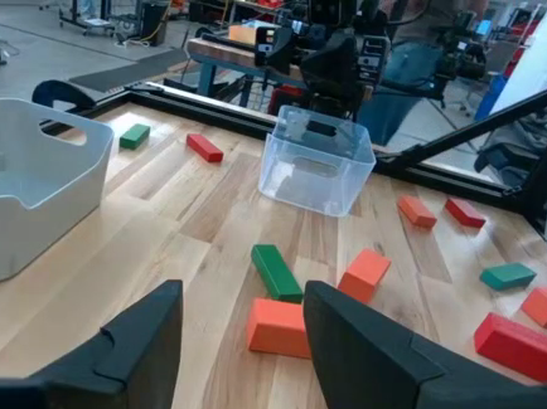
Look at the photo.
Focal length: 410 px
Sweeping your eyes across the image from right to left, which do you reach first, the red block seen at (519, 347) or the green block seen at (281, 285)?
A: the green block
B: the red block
B: the red block
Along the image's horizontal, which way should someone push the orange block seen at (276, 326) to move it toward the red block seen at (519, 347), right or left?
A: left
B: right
B: right
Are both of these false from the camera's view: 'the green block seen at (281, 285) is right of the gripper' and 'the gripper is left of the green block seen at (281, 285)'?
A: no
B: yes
A: no
